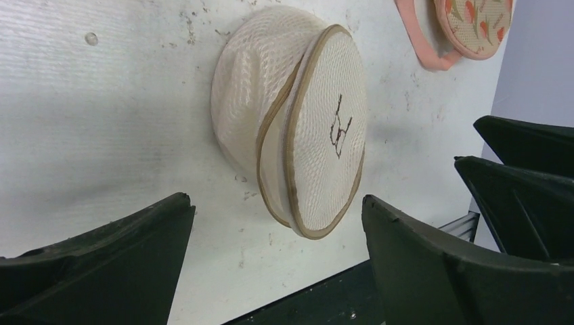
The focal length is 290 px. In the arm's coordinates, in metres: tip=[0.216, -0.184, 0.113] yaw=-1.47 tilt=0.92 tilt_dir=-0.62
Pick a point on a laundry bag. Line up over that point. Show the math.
Laundry bag: pixel (290, 93)
Spot straight below the gripper: (192, 162)
Offset right in the image ≈ 0.027 m
Offset up in the image ≈ 0.053 m
Image right, in the arm's axes = (cos(yaw), sin(yaw)) = (cos(-1.47), sin(-1.47)) = (0.101, -0.995)
Image up, in the arm's axes = (-sin(yaw), cos(yaw)) = (0.995, 0.101)
Move = offset right * image right + offset up * image up = 0.027 * (0.101, -0.995) + 0.053 * (0.995, 0.101) = (0.055, -0.022) m
Goal = tip + move = (0.216, -0.184) + (0.055, -0.022) = (0.271, -0.206) m
Distance to move = sqrt(0.055^2 + (-0.022)^2) = 0.059 m
Lined up to begin with (within 0.02 m)? 0.059 >= 0.02, so no
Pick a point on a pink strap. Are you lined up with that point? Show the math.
Pink strap: pixel (433, 62)
Spot straight below the gripper: (192, 162)
Offset right in the image ≈ 0.350 m
Offset up in the image ≈ 0.094 m
Image right, in the arm's axes = (cos(yaw), sin(yaw)) = (cos(-1.47), sin(-1.47)) = (0.101, -0.995)
Image up, in the arm's axes = (-sin(yaw), cos(yaw)) = (0.995, 0.101)
Move = offset right * image right + offset up * image up = 0.350 * (0.101, -0.995) + 0.094 * (0.995, 0.101) = (0.129, -0.339) m
Goal = tip + move = (0.216, -0.184) + (0.129, -0.339) = (0.345, -0.523) m
Distance to move = sqrt(0.129^2 + (-0.339)^2) = 0.363 m
Lined up (within 0.02 m)? 0.363 >= 0.02, so no
